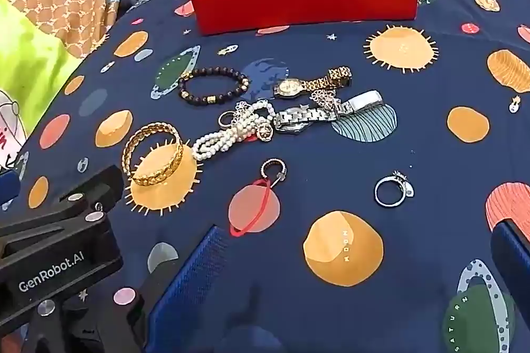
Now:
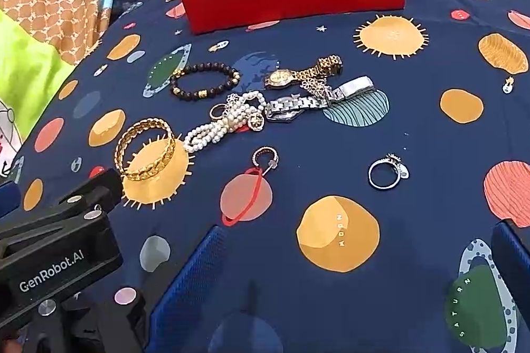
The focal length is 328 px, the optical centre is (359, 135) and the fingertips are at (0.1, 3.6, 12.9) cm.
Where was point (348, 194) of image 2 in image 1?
[354, 210]
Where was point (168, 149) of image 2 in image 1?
[176, 155]
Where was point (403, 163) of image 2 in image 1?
[408, 181]
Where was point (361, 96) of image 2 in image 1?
[369, 111]
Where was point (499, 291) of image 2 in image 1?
[494, 310]
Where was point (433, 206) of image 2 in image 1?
[436, 225]
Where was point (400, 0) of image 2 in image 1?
[411, 10]
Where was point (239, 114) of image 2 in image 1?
[248, 124]
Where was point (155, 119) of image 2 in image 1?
[163, 123]
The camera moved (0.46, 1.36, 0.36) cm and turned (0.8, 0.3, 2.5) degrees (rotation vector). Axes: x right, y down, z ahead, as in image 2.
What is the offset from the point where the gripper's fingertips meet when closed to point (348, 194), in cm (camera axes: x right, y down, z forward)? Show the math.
Same point in image 1: (354, 210)
Lens distortion: small
Corrected for the turn = (354, 210) rotated by (-0.8, -0.3, -2.5) degrees = (356, 215)
Disparity in y = 215 - 194 = 21 px
Pixels from centre = 215 - 135 = 80 px
Depth = (focal length * move down - pixels from centre * move ahead) / disparity = (328 * 1.36 - 80 * 0.36) / 21 = (446.08 - 28.8) / 21 = 417.28 / 21 = 19.9 cm
Right of the camera = (x - centre x) * depth / focal length = (348 - 359) * 19.9 / 328 = -0.7 cm
Down from the camera = (y - centre y) * depth / focal length = (194 - 135) * 19.9 / 328 = 3.6 cm
From the fingertips = (right, down, depth) - fingertips = (-0.7, 3.6, 19.9) - (0.1, 3.6, 12.9) = (-0.8, 0.0, 7.0) cm
Is that point where the fingertips would close? no
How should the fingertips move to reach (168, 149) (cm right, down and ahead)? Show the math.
Same point in image 1: (176, 155)
Lens distortion: too large to triangulate
Depth ≈ 22.0 cm
Right of the camera ≈ -14.6 cm
Down from the camera ≈ 1.0 cm
From the fingertips = (right, down, depth) - fingertips = (-14.6, 1.0, 22.0) - (0.1, 3.6, 12.9) = (-14.7, -2.6, 9.1) cm
Is that point where the fingertips would close? no
